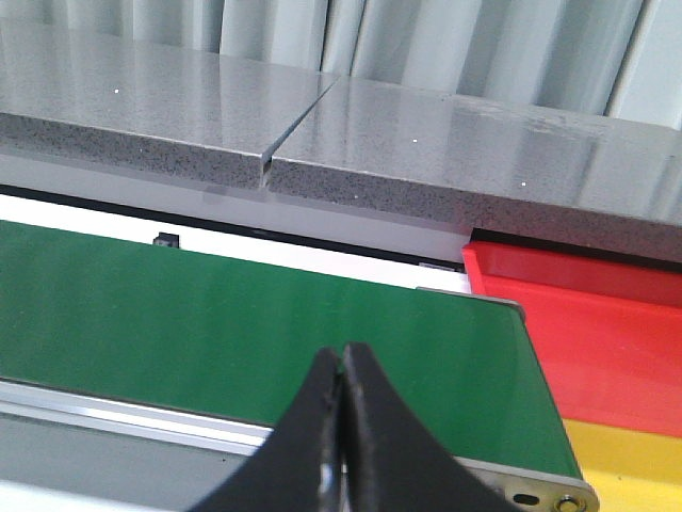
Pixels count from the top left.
end effector to the grey speckled stone ledge seen at x=458, y=180 axial ... 41.3 centimeters
the grey speckled stone ledge seen at x=458, y=180 side-to-side offset ... right by 12.0 centimeters
